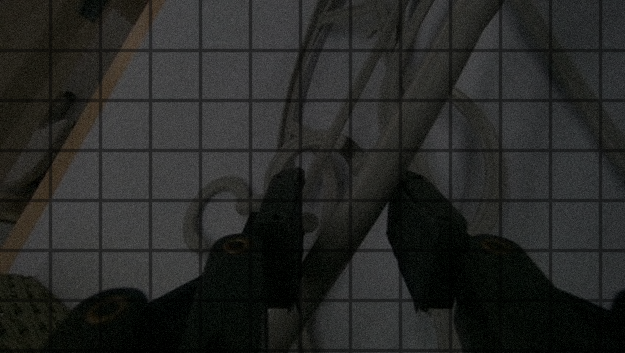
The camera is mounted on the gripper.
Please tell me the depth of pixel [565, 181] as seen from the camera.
16.4 cm.
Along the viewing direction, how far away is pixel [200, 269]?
24.5 cm.
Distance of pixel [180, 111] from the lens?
33.0 cm.
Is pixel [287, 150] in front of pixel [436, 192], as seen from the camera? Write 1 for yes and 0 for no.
0
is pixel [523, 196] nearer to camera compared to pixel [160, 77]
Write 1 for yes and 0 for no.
1
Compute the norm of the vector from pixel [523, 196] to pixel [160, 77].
37.7 cm.
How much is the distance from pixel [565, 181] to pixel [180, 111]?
32.2 cm.
